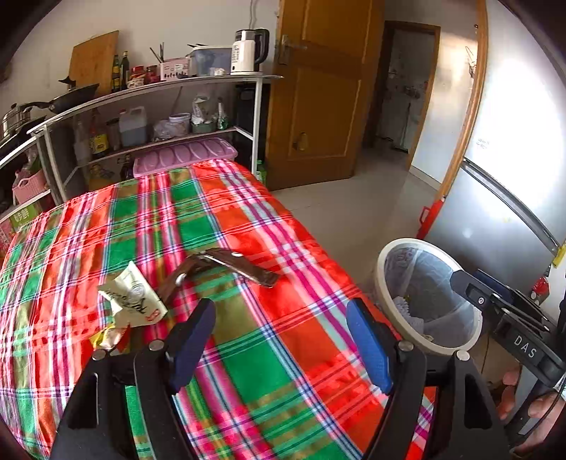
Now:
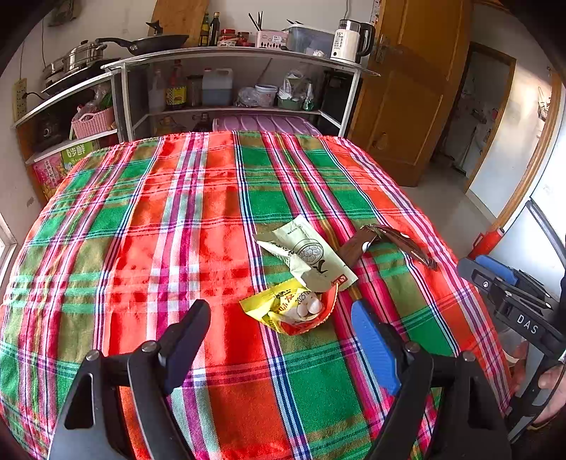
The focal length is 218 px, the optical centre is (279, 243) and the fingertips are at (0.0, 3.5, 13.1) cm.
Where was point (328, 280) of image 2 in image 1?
[143, 316]
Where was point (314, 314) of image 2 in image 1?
[115, 345]
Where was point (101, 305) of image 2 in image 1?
[29, 348]
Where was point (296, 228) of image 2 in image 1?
[128, 273]
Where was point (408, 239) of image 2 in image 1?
[239, 258]
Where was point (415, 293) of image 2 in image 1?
[243, 316]
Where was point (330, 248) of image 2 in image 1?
[149, 286]
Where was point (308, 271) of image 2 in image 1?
[119, 312]
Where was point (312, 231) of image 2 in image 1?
[138, 274]
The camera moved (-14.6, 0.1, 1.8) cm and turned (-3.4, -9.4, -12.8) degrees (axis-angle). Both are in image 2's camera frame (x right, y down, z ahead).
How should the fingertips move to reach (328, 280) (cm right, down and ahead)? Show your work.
In image 1: (143, 316)
Lens distortion: too large to triangulate
Estimated depth ≈ 16.5 cm
Right of the camera = (x - centre x) × depth / focal length = (328 - 279) × 16.5 / 218 = 3.7 cm
Down from the camera = (y - centre y) × depth / focal length = (280 - 243) × 16.5 / 218 = 2.8 cm
Offset = (right, down, depth) - fingertips = (3.7, 2.8, 16.5) - (0.0, 3.5, 13.1) = (3.7, -0.7, 3.4) cm
Between the fingers? no
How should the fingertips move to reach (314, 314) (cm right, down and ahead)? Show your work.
In image 1: (115, 345)
Lens distortion: too large to triangulate
Estimated depth ≈ 13.0 cm
Right of the camera ≈ 2.1 cm
Down from the camera ≈ 4.4 cm
Offset = (right, down, depth) - fingertips = (2.1, 4.4, 13.0) - (0.0, 3.5, 13.1) = (2.1, 0.9, -0.1) cm
Between the fingers? maybe
